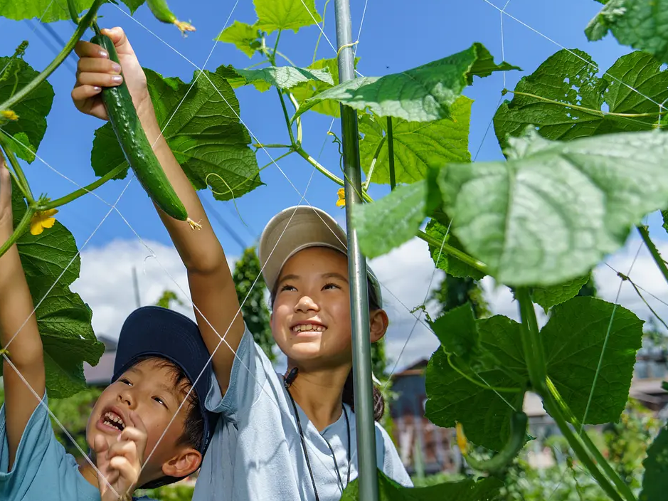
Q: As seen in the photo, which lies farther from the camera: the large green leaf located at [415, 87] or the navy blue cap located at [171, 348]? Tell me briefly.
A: The navy blue cap is the more distant one.
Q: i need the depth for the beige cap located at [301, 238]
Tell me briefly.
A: About 139 cm from the camera.
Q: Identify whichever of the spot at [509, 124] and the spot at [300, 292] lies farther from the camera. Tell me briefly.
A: My answer is the spot at [300, 292].
